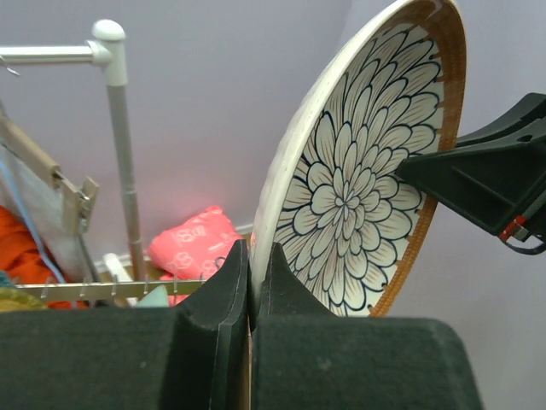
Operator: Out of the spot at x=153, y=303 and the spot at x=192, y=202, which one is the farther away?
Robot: the spot at x=192, y=202
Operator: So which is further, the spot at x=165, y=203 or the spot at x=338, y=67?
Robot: the spot at x=165, y=203
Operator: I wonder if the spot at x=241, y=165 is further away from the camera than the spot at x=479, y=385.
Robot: yep
